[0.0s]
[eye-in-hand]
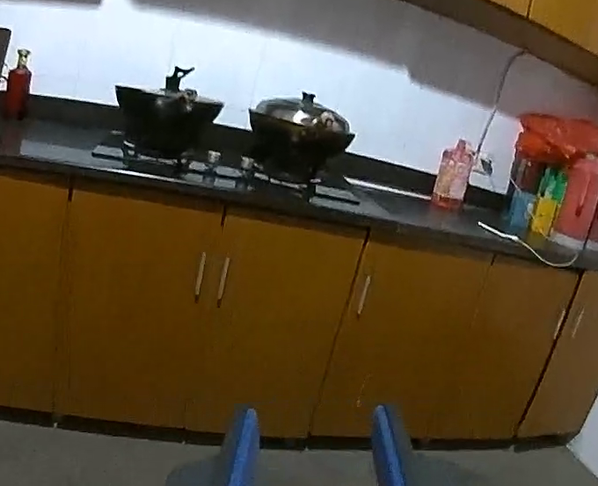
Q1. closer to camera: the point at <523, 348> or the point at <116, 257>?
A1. the point at <116, 257>

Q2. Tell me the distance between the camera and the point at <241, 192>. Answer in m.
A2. 1.30 m

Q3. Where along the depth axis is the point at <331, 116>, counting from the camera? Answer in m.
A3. 1.52 m

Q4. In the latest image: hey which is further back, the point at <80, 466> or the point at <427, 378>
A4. the point at <427, 378>

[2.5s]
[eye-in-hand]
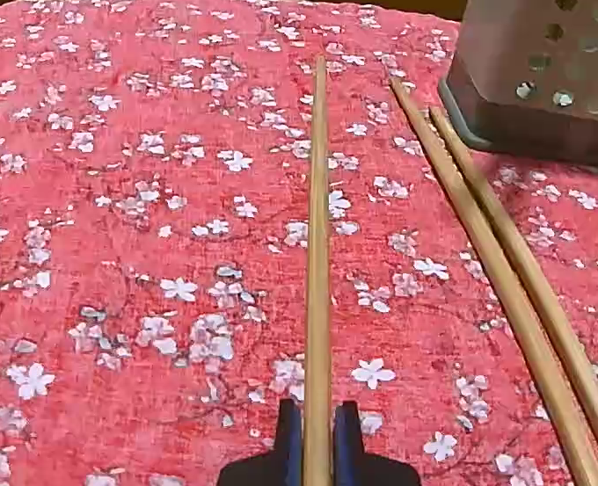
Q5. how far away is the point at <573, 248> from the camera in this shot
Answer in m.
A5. 0.18 m

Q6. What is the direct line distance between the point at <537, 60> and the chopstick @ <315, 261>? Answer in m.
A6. 0.12 m

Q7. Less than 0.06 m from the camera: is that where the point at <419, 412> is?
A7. no

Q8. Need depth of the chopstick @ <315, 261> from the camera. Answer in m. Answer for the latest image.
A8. 0.16 m

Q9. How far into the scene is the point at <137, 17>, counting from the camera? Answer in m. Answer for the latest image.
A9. 0.27 m

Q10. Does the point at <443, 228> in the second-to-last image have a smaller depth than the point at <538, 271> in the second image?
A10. no

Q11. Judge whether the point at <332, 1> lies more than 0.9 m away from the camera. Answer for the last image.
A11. yes

